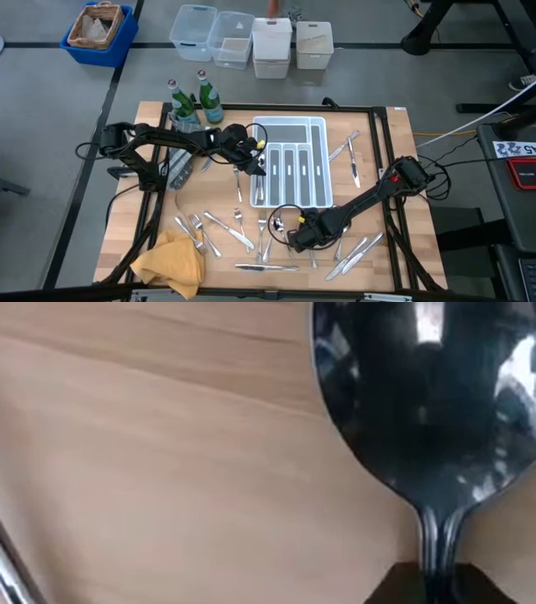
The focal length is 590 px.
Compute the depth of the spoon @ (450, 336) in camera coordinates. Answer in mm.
Roughly 82 millimeters from the viewpoint.
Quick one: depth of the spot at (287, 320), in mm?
97 millimeters, roughly.
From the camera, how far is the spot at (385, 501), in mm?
About 102 millimeters from the camera.
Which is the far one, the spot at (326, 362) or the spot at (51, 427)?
Looks like the spot at (51, 427).
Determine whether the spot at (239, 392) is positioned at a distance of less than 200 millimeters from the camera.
yes
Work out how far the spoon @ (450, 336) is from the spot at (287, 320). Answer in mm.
It comes to 27 millimeters.
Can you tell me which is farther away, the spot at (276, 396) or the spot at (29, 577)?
It's the spot at (29, 577).
